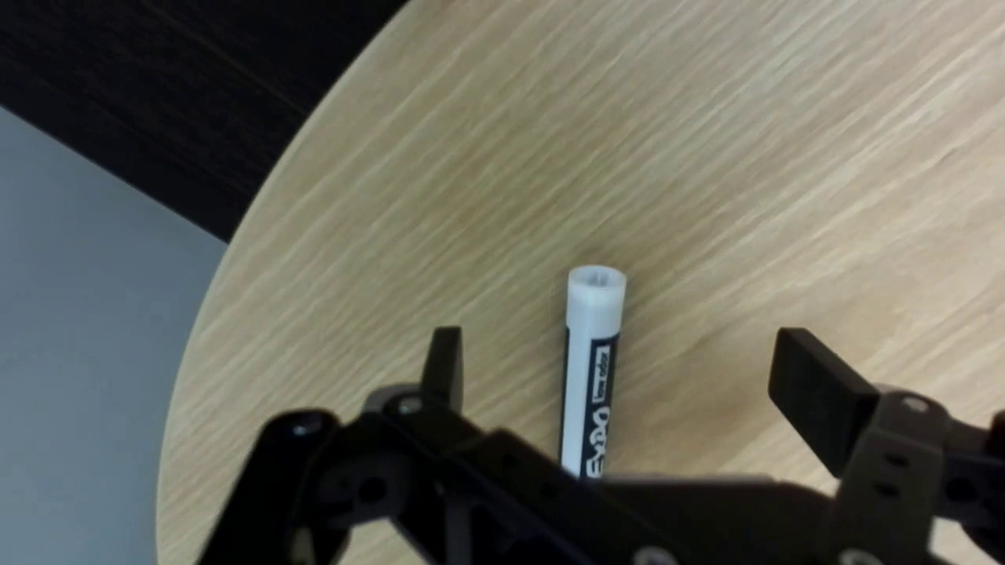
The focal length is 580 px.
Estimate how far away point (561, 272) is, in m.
0.19
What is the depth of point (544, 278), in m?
0.20
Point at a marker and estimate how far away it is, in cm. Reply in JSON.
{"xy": [594, 304], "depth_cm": 18.1}
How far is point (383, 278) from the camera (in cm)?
19.4
